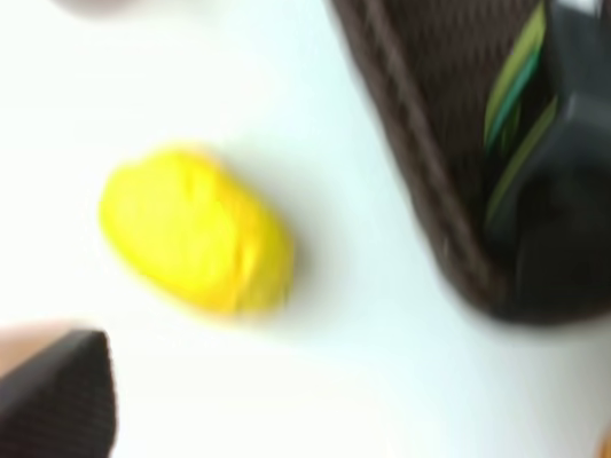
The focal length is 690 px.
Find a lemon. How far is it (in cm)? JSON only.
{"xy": [189, 228], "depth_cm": 25.2}
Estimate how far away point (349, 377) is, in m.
0.300
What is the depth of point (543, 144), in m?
0.199
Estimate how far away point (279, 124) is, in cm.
31.2
